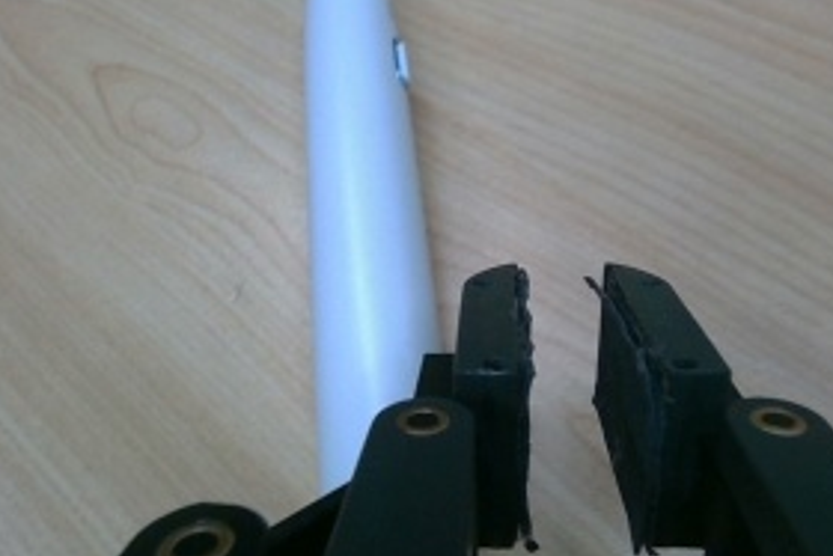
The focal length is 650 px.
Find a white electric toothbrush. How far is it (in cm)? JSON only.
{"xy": [376, 331], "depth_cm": 12.9}
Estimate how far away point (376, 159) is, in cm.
14.7
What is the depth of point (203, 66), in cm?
18.1
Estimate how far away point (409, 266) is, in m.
0.14
